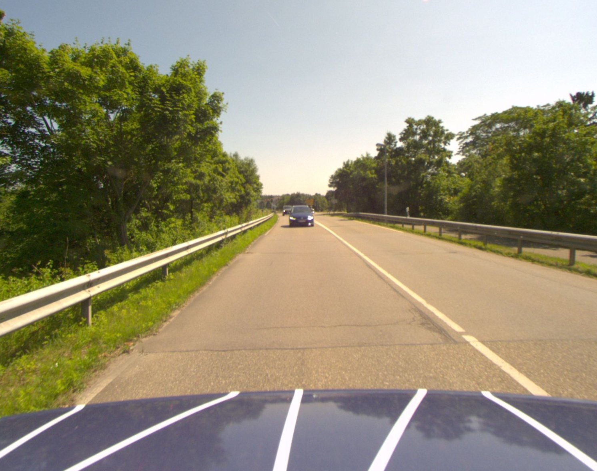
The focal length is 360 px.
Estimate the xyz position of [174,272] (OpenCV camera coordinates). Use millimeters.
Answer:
(-2899, 844, 8644)

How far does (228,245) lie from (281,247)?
2.03m

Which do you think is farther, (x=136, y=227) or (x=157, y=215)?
(x=157, y=215)

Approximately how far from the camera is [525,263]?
30.2 ft

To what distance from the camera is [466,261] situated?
979 centimetres

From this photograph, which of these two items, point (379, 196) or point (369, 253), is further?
point (379, 196)

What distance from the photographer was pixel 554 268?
8516mm

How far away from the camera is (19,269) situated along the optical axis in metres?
13.0

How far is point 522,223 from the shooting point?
1896 cm

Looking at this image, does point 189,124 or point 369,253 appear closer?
point 369,253

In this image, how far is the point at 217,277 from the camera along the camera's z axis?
338 inches

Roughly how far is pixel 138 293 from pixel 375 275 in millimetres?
4923

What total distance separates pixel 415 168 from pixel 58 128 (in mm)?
30773

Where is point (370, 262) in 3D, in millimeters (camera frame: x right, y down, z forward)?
(2009, 722, 10164)

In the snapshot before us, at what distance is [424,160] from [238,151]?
28.1 metres

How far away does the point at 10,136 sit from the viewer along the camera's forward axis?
13460 millimetres

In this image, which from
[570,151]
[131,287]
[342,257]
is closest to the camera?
[131,287]

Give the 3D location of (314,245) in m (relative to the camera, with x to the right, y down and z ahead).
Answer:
(0.65, 0.37, 14.38)

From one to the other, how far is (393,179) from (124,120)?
28.0m

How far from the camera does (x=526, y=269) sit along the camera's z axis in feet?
28.2

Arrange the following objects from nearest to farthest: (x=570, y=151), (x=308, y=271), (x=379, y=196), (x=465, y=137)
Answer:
1. (x=308, y=271)
2. (x=570, y=151)
3. (x=379, y=196)
4. (x=465, y=137)

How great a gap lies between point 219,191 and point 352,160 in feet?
162

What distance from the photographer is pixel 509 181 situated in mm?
19077
